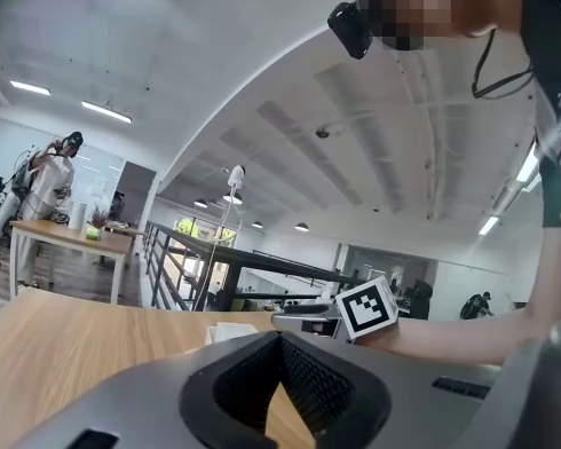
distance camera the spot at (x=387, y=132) ~264.3 centimetres
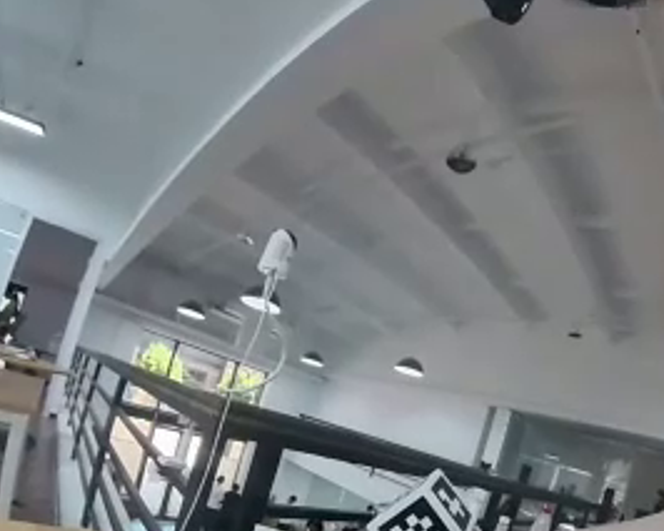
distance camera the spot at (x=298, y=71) ~140.7 centimetres
